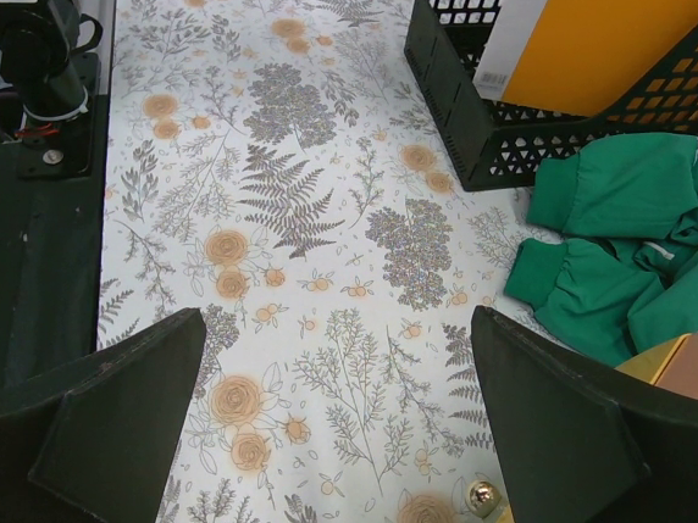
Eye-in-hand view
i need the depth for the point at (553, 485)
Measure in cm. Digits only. 9.3
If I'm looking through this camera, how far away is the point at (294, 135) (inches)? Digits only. 21.3
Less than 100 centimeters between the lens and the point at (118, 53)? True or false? true
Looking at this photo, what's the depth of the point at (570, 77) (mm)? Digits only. 481
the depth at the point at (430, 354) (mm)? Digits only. 419
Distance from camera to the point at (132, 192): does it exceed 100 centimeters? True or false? false
